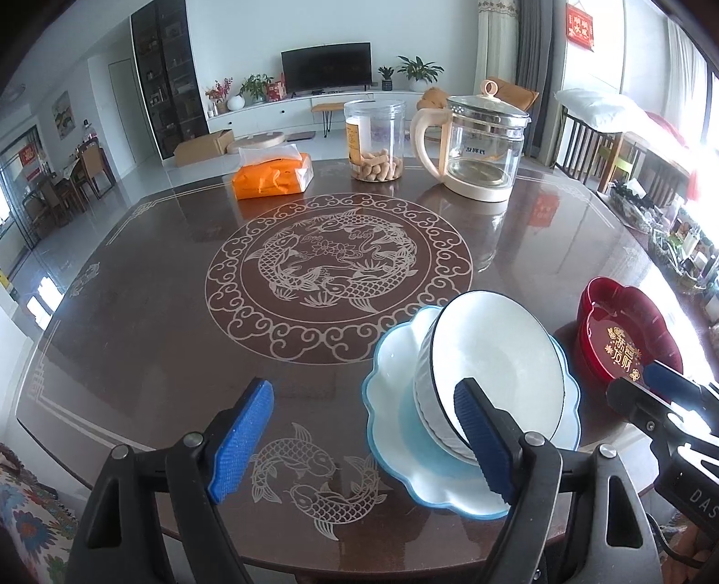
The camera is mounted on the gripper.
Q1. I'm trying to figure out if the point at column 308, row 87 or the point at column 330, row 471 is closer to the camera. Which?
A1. point at column 330, row 471

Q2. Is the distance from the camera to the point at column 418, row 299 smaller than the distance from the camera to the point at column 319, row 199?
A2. Yes

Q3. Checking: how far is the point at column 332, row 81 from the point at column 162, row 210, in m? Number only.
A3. 2.505

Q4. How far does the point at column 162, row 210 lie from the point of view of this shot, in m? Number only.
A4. 0.538

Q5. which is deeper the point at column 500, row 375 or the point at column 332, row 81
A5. point at column 332, row 81

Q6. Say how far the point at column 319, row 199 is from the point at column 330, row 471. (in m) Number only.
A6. 0.419

